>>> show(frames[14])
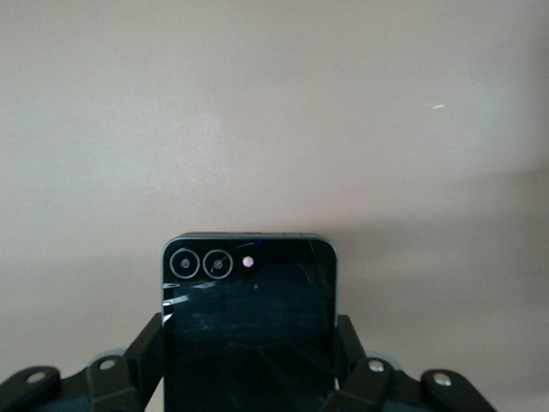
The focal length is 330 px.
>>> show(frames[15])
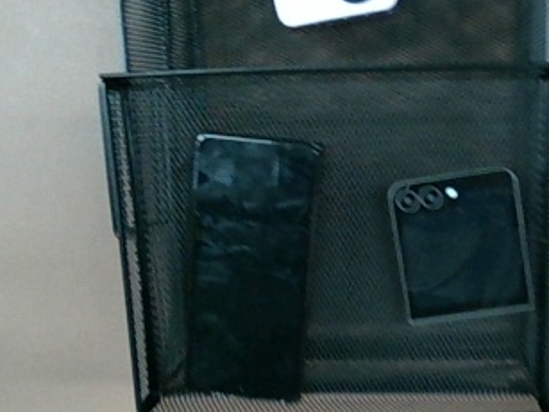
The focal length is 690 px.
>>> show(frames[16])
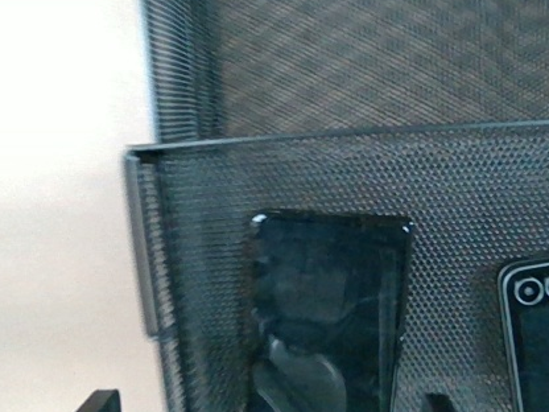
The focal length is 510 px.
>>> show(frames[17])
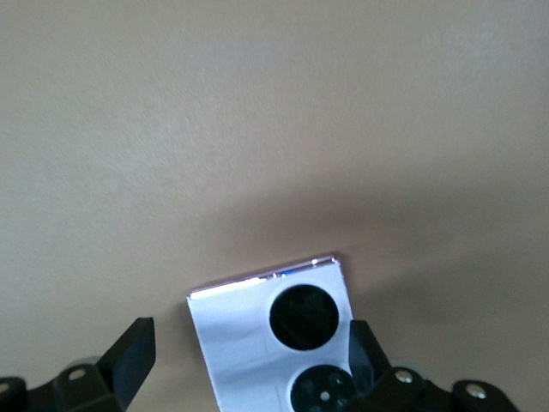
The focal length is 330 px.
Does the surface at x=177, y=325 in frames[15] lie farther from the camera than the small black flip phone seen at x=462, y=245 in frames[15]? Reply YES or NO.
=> YES
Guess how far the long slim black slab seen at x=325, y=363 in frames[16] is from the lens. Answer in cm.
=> 23 cm
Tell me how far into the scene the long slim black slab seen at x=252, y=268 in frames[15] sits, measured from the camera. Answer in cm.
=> 40 cm
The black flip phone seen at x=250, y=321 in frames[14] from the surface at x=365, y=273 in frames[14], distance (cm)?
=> 19 cm
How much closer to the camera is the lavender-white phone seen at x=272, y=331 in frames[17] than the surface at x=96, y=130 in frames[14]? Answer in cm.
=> 13 cm
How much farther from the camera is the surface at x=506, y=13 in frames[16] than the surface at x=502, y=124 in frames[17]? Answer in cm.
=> 16 cm
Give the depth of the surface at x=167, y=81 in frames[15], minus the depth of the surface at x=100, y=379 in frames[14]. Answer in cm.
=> 30 cm
